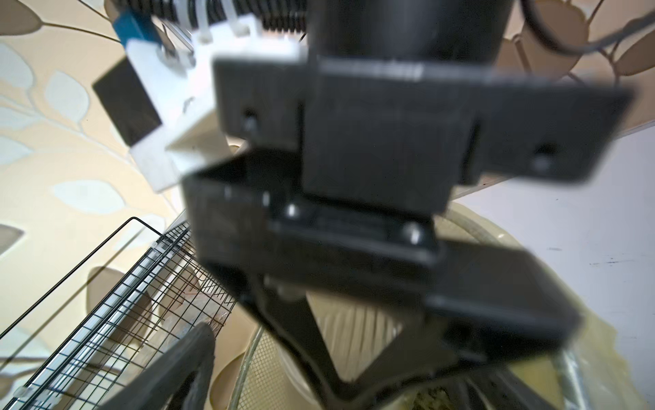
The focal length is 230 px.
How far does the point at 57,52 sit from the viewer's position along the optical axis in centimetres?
34.8

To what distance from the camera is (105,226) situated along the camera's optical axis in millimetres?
323

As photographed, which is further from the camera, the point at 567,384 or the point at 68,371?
the point at 68,371

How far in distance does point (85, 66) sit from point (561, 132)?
0.57 metres

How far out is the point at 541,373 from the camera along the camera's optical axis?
0.299 ft

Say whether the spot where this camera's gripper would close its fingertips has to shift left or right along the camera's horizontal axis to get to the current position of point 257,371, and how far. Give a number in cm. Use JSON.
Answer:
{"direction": "left", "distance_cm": 7.2}

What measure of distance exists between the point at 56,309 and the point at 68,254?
61 millimetres

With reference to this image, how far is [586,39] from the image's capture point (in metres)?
0.36

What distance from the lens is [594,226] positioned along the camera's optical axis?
0.33 meters

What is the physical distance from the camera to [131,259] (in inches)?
12.96

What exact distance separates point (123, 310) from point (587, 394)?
16.24 inches

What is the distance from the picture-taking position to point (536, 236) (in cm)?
37.4

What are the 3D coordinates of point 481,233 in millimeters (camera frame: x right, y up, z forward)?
(95, -16, 140)

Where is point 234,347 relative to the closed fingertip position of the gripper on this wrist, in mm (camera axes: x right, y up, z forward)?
(-156, -174, 290)

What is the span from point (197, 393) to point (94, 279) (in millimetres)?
337

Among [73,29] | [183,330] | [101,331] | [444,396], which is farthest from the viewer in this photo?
[73,29]

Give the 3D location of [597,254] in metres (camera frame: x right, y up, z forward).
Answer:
(0.365, -0.063, 0.309)

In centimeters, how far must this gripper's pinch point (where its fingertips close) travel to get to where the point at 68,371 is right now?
33.5

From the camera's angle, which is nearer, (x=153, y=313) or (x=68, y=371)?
(x=68, y=371)

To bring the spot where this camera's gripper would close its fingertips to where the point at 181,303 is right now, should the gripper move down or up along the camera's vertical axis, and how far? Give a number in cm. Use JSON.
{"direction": "down", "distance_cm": 8.8}

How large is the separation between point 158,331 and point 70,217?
0.599 feet

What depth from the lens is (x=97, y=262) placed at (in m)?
0.31

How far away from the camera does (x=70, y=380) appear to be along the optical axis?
0.24 meters

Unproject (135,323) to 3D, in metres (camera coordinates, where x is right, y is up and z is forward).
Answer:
(-0.253, -0.146, 0.302)

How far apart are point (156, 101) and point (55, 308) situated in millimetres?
341

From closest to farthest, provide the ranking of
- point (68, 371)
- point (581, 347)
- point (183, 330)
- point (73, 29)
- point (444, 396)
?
point (581, 347) < point (68, 371) < point (444, 396) < point (183, 330) < point (73, 29)

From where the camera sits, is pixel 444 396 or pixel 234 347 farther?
pixel 234 347
